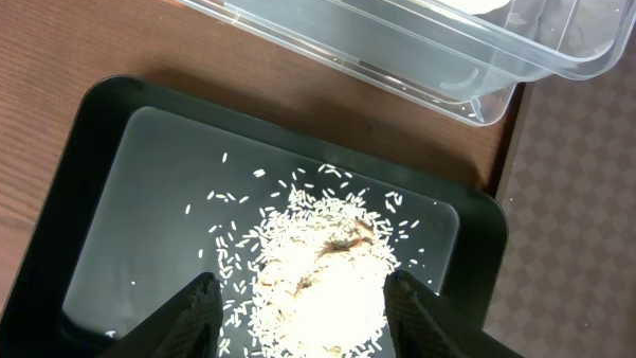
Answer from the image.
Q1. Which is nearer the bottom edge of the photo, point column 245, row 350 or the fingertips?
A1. point column 245, row 350

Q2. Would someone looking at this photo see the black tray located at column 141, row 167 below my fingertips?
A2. nope

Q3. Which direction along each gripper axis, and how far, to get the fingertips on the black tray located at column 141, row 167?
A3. left: 0.110 m; down: 0.033 m; forward: 0.143 m

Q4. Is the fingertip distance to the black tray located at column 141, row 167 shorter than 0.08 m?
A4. nope

